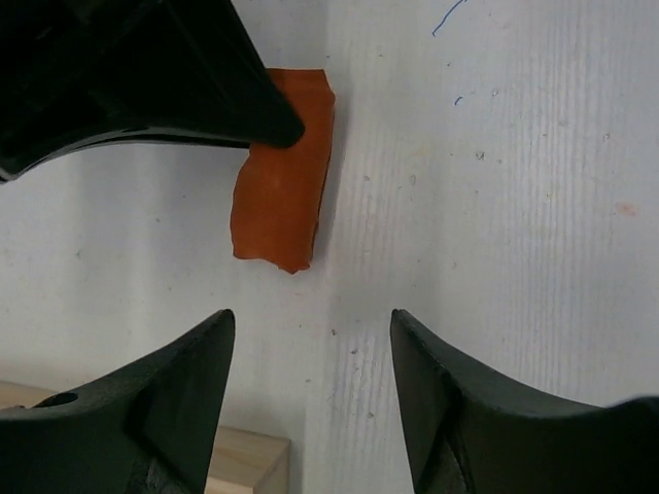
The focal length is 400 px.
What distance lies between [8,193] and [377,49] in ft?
0.925

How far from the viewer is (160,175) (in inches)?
10.07

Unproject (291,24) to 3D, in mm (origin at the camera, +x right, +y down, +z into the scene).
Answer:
(-26, -130, 229)

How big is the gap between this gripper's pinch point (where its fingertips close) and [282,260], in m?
0.061

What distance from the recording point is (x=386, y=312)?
0.219 m

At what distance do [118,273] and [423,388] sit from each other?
23.7 cm

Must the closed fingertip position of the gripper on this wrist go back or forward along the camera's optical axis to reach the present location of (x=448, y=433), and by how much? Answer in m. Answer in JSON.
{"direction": "back", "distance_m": 0.069}

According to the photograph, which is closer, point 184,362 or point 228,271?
point 184,362

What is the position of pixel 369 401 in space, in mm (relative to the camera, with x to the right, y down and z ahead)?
(18, 84, 223)

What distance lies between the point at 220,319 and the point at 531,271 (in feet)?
0.498

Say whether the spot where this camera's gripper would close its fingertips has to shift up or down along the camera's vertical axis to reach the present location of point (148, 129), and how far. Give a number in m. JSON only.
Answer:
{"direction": "up", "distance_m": 0.068}

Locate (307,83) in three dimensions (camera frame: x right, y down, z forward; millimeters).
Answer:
(-14, -82, 198)

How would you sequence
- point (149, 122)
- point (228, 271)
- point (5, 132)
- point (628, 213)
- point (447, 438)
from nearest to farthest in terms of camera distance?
point (447, 438) < point (5, 132) < point (149, 122) < point (628, 213) < point (228, 271)

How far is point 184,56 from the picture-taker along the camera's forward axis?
0.495 ft

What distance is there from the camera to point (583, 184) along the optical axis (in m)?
0.192

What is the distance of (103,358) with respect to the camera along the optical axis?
0.272m

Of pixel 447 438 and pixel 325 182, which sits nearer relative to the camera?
pixel 447 438

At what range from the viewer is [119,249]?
0.872 feet

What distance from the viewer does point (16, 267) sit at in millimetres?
291

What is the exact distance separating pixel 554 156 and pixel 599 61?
48 mm

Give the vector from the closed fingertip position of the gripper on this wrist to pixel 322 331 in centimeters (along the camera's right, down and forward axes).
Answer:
(0.0, 2.2, 8.1)

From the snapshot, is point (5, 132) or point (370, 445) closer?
point (5, 132)

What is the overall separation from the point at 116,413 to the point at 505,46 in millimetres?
222

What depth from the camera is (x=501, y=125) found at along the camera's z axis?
201 mm

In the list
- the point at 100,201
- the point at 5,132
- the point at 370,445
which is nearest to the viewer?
the point at 5,132

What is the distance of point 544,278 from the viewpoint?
19.7cm

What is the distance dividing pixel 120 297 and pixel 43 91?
0.180 m
